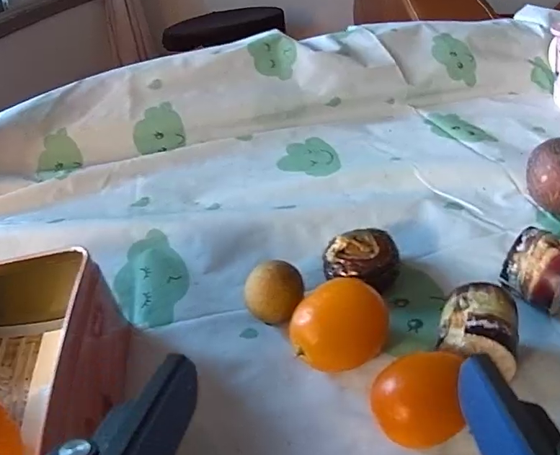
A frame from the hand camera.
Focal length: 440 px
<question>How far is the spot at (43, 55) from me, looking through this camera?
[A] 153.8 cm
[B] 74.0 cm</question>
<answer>A</answer>
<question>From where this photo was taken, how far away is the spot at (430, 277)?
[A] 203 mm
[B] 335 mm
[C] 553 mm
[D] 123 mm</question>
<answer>A</answer>
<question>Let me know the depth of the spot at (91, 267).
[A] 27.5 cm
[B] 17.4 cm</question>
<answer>B</answer>
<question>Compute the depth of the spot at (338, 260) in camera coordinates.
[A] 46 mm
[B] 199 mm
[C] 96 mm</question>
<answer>B</answer>
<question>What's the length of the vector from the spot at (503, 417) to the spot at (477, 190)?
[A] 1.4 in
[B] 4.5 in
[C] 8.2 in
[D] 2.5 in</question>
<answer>C</answer>
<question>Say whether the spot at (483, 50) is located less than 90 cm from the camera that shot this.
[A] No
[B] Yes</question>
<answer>B</answer>
